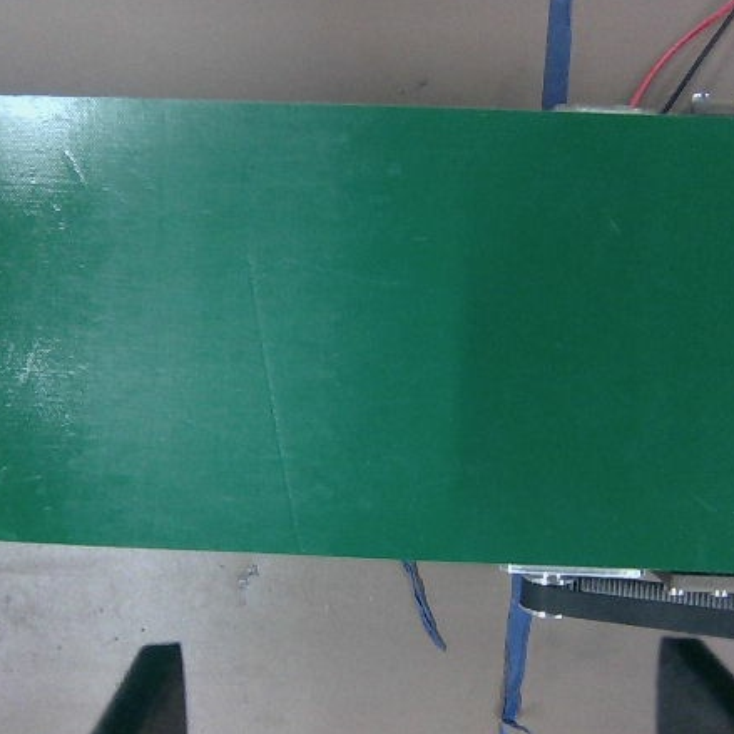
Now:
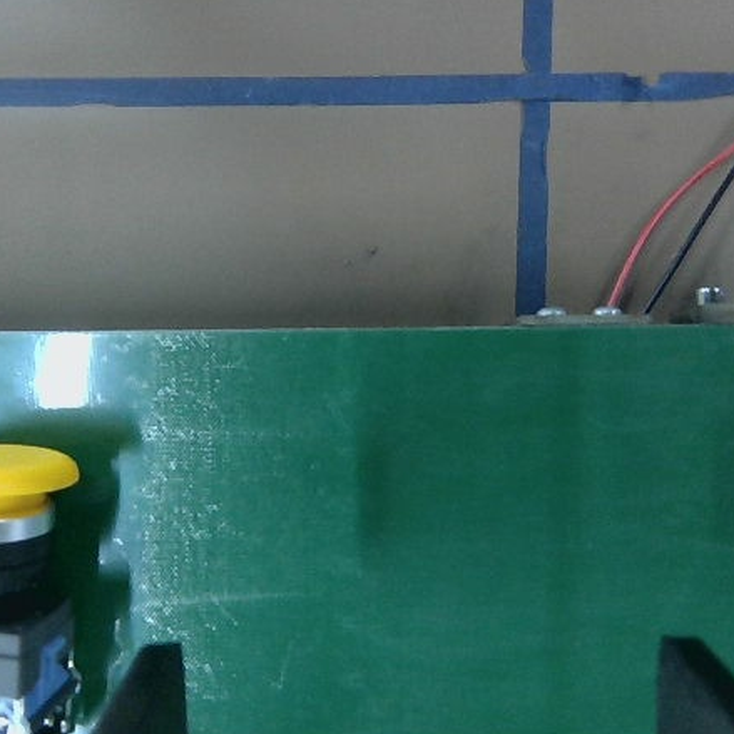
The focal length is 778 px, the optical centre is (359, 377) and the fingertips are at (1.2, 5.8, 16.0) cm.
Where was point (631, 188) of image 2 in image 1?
[640, 38]
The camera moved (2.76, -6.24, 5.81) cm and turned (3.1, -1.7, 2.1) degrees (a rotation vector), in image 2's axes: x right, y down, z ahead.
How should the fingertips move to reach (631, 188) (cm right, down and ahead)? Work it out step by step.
Match in image 1: (640, 38)
Lens distortion: small
Corrected for the turn = (640, 38) rotated by (-3.1, 1.7, -2.1) degrees = (648, 73)
Shift in y = 73 - 188 = -115 px
Pixels from centre = 73 - 377 = -304 px
Depth = (focal length × move down - pixels from centre × move ahead) / shift = (778 × (-6.24) - (-304) × 5.81) / (-115) = (-4854.72 - (-1766.24)) / (-115) = -3088.48 / (-115) = 26.9 cm
Right of the camera = (x - centre x) × depth / focal length = (631 - 359) × 26.9 / 778 = 9.4 cm
Down from the camera = (y - centre y) × depth / focal length = (188 - 377) × 26.9 / 778 = -6.5 cm
From the fingertips = (right, down, depth) - fingertips = (9.4, -6.5, 26.9) - (1.2, 5.8, 16.0) = (8.2, -12.3, 10.9) cm
Is that point where the fingertips would close? no
